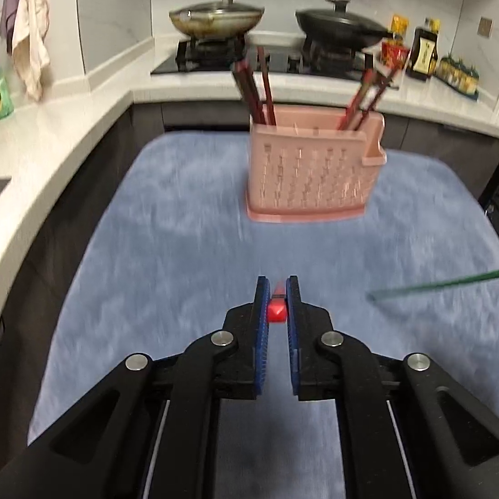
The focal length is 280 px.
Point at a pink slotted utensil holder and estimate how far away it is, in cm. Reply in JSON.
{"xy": [310, 171], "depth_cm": 34.4}
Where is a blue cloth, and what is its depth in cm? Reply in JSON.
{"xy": [176, 253], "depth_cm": 33.9}
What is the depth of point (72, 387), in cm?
19.1
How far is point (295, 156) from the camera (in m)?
0.327
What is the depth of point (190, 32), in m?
0.715
